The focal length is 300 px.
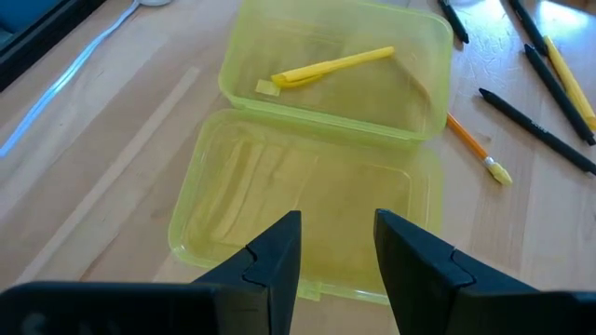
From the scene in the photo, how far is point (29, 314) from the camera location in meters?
0.037

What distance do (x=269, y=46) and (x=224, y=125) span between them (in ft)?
0.389

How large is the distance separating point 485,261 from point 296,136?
0.692 ft

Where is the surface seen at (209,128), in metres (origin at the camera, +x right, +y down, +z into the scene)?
(-0.092, -0.043, 0.304)

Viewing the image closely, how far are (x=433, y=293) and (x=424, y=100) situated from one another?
31.4 centimetres

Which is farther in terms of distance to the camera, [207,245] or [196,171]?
[196,171]

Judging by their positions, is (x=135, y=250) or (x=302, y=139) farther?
(x=302, y=139)

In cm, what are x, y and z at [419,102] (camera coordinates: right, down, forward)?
(13.3, -7.6, 33.5)

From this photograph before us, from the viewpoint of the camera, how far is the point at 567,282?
26.7 cm

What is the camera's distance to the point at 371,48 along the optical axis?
364 millimetres

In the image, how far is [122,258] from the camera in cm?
24.7

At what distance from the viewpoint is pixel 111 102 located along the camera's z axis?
309 mm

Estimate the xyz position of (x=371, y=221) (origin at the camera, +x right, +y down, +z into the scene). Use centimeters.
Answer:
(6.5, 4.6, 27.7)

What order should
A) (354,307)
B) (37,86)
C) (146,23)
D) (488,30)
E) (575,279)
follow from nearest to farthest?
(354,307) → (575,279) → (37,86) → (146,23) → (488,30)

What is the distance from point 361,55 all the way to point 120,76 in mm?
266

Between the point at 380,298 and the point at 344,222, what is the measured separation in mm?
69

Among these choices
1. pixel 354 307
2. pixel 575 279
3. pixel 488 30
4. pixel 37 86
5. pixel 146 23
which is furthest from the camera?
pixel 488 30

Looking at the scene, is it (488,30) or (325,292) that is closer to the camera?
(325,292)

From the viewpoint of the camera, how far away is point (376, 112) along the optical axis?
32.7 centimetres

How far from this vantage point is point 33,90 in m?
0.308

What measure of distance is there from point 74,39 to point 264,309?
416 mm

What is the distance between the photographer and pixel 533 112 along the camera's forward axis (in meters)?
0.345

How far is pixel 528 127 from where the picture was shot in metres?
0.329
